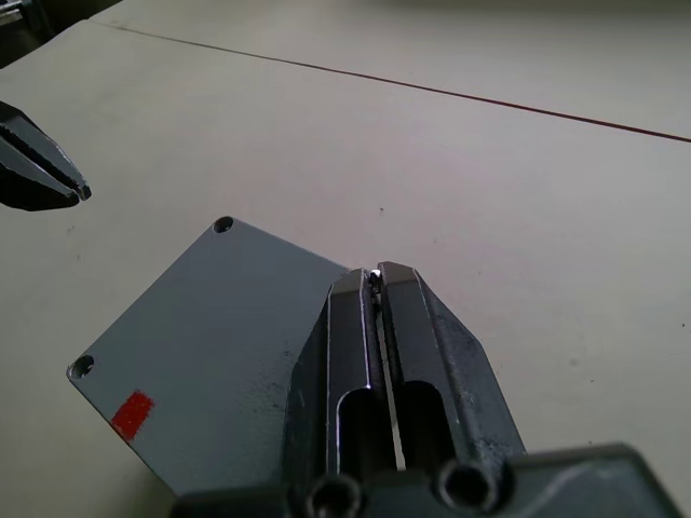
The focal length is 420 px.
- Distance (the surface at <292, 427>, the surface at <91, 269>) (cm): 21
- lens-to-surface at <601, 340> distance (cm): 14
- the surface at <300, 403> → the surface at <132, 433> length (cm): 6
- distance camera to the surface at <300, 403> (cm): 7
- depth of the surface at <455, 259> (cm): 18
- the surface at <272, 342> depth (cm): 11
